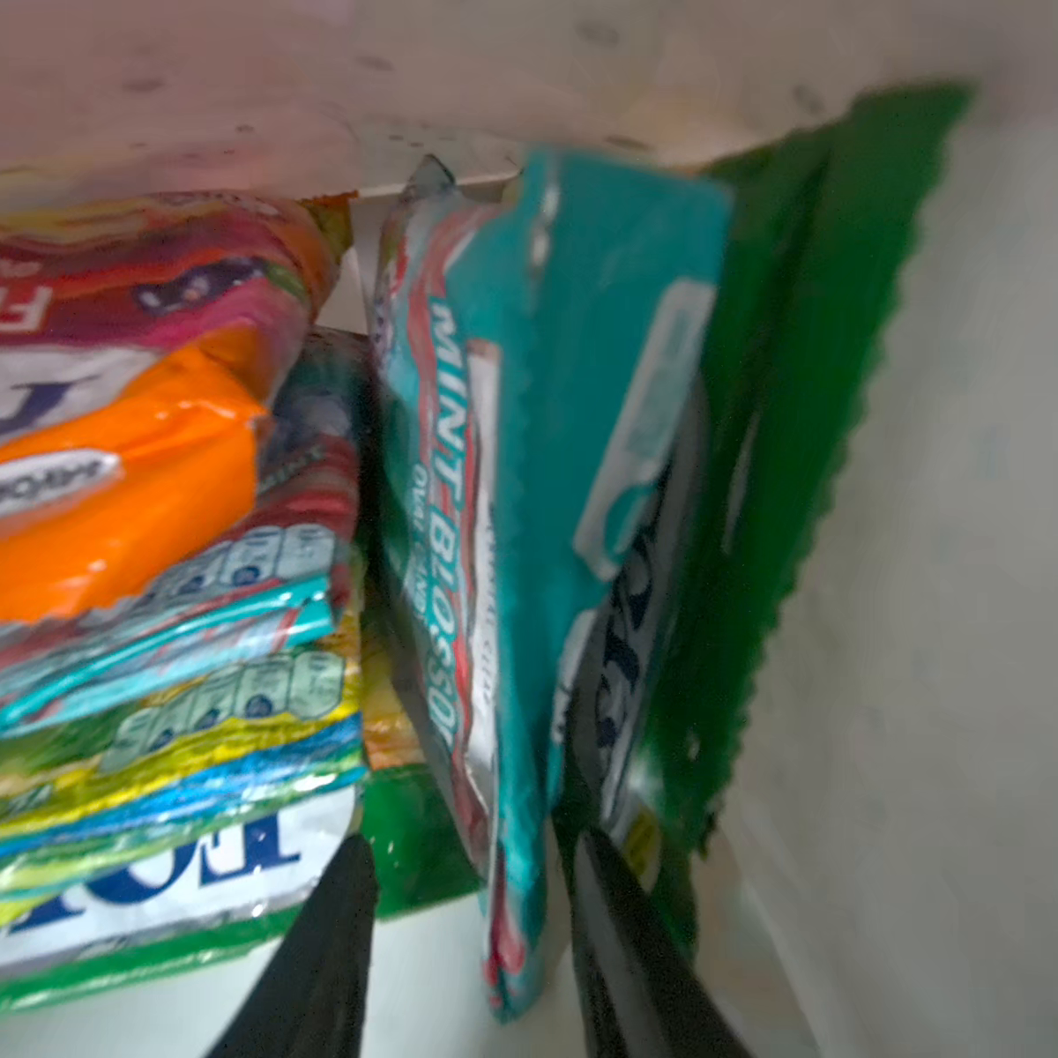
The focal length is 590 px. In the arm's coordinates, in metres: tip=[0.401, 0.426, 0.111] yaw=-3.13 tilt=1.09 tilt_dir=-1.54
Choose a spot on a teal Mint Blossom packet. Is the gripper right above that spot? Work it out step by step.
Teal Mint Blossom packet: pixel (467, 512)
Spot straight below the gripper: (469, 864)
Offset right in the picture ≈ 0.001 m
Offset up in the picture ≈ 0.033 m
Picture right, in the arm's axes = (cos(yaw), sin(yaw)) = (cos(-3.13), sin(-3.13)) = (-1.000, -0.012)
Picture up, in the arm's axes = (-sin(yaw), cos(yaw)) = (0.012, -1.000)
Move = offset right × picture right + offset up × picture up = 0.001 × (-1.000, -0.012) + 0.033 × (0.012, -1.000) = (-0.001, -0.033) m
New position = tip + move = (0.401, 0.426) + (-0.001, -0.033) = (0.400, 0.393) m
Distance to move = √((-0.001)² + (-0.033)²) = 0.033 m
Lined up (within 0.02 m)? 0.033 ≥ 0.02, so no
